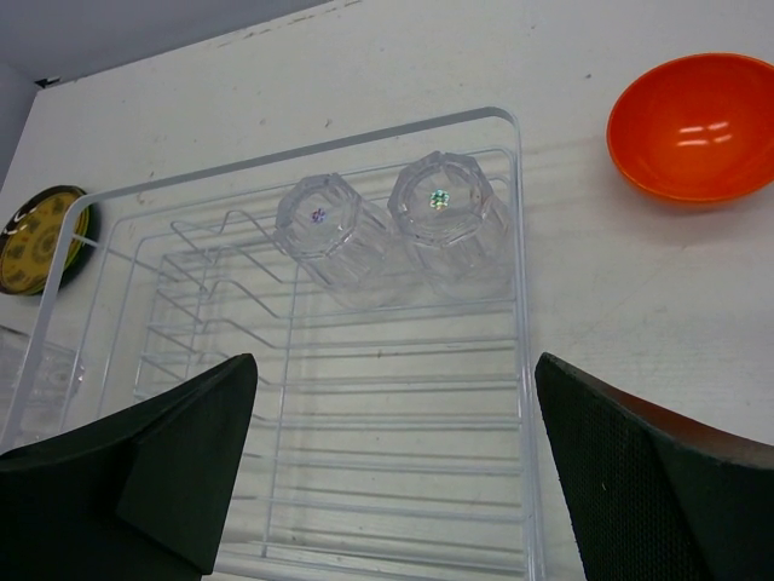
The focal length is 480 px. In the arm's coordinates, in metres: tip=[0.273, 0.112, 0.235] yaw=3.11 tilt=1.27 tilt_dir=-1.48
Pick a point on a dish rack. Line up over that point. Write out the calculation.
Dish rack: pixel (388, 466)
Where the gripper would land: (508, 425)
Error right in the image ≈ -0.091 m
Error up in the image ≈ -0.026 m
Image right, in the arm's axes = (cos(yaw), sin(yaw)) = (cos(3.11), sin(3.11)) = (-1.000, 0.032)
Image up, in the arm's axes = (-sin(yaw), cos(yaw)) = (-0.032, -1.000)
Move = error right * image right + error up * image up = -0.091 * (-1.000, 0.032) + (-0.026) * (-0.032, -1.000) = (0.092, 0.023) m
New position = tip + move = (0.273, 0.112) + (0.092, 0.023) = (0.365, 0.135) m
Distance to move = sqrt(0.092^2 + 0.023^2) = 0.095 m
Lined up already (within 0.02 m)? 0.095 >= 0.02, so no
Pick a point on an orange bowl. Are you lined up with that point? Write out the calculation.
Orange bowl: pixel (692, 124)
Where the gripper would land: (508, 425)
Error right in the image ≈ 0.153 m
Error up in the image ≈ 0.199 m
Image right, in the arm's axes = (cos(yaw), sin(yaw)) = (cos(3.11), sin(3.11)) = (-1.000, 0.032)
Image up, in the arm's axes = (-sin(yaw), cos(yaw)) = (-0.032, -1.000)
Move = error right * image right + error up * image up = 0.153 * (-1.000, 0.032) + 0.199 * (-0.032, -1.000) = (-0.159, -0.194) m
New position = tip + move = (0.273, 0.112) + (-0.159, -0.194) = (0.114, -0.082) m
Distance to move = sqrt((-0.159)^2 + (-0.194)^2) = 0.251 m
Lined up (within 0.02 m)? 0.251 >= 0.02, so no
